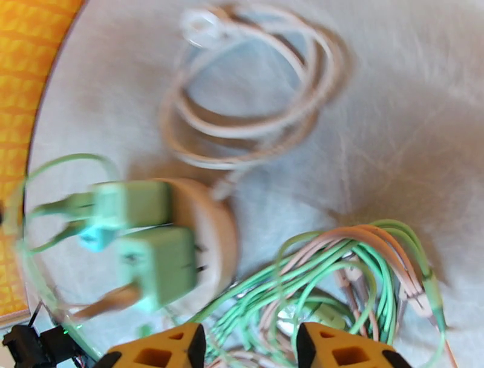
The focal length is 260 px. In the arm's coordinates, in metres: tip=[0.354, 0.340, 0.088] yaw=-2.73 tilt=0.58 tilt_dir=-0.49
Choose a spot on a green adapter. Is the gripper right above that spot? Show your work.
Green adapter: at (156, 256)
Going straight down, the gripper lands at: (290, 278)
Offset right in the picture ≈ -0.056 m
Offset up in the picture ≈ 0.020 m
Picture right, in the arm's axes = (cos(yaw), sin(yaw)) = (cos(-2.73), sin(-2.73)) = (-0.916, -0.400)
Picture up, in the arm's axes = (-sin(yaw), cos(yaw)) = (0.400, -0.916)
Move = offset right * picture right + offset up * picture up = -0.056 * (-0.916, -0.400) + 0.020 * (0.400, -0.916) = (0.059, 0.004) m
New position = tip + move = (0.354, 0.340) + (0.059, 0.004) = (0.413, 0.344) m
Distance to move = sqrt(0.059^2 + 0.004^2) = 0.059 m
Lined up (within 0.02 m)? 0.059 >= 0.02, so no
